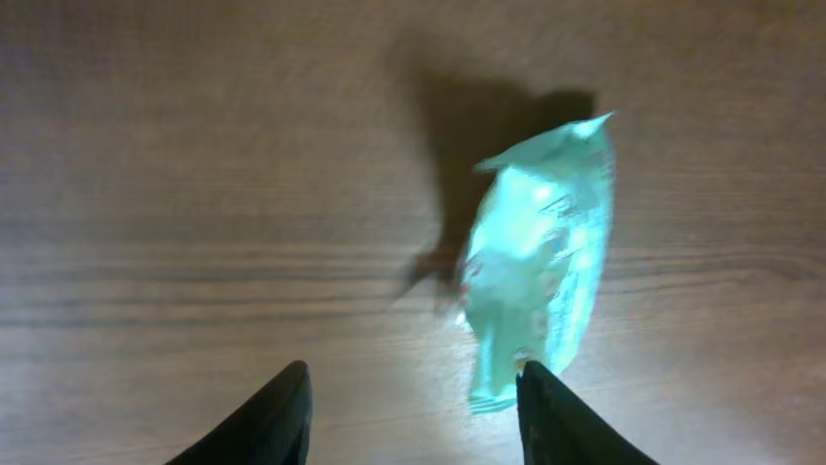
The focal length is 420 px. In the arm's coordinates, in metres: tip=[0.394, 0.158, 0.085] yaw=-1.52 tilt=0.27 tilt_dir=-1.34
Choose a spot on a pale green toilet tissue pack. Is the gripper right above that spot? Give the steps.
Pale green toilet tissue pack: at (532, 265)
Spot straight below the gripper: (352, 233)
Offset right in the picture ≈ 0.060 m
Offset up in the picture ≈ -0.001 m
Picture right, in the arm's axes = (cos(yaw), sin(yaw)) = (cos(-1.52), sin(-1.52)) = (0.051, -0.999)
Picture up, in the arm's axes = (-sin(yaw), cos(yaw)) = (0.999, 0.051)
Move = offset right × picture right + offset up × picture up = 0.060 × (0.051, -0.999) + (-0.001) × (0.999, 0.051) = (0.002, -0.060) m
Goal = tip + move = (0.394, 0.158) + (0.002, -0.060) = (0.396, 0.098) m
Distance to move = √(0.002² + (-0.060)²) = 0.060 m
Lined up (within 0.02 m)? 0.060 ≥ 0.02, so no
